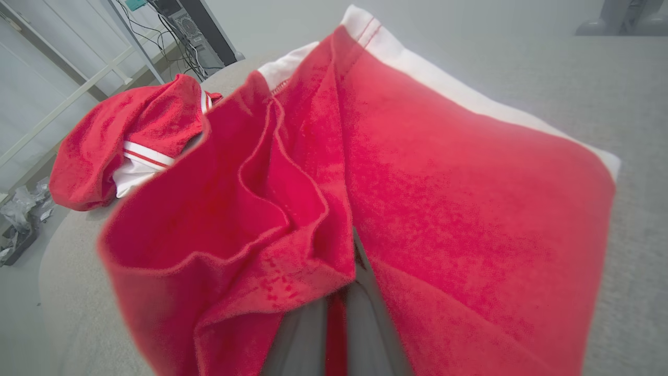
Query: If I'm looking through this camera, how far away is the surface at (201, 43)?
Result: 1164 millimetres
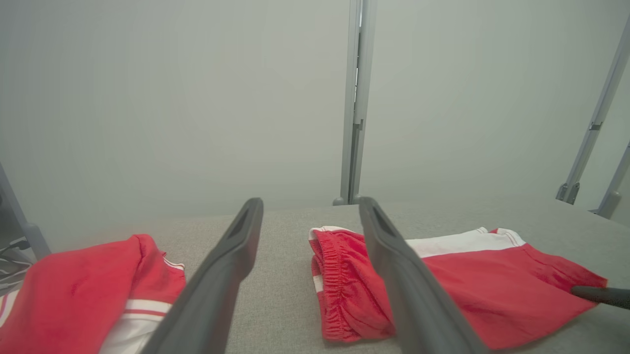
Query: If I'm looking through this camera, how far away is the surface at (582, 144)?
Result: 974 millimetres
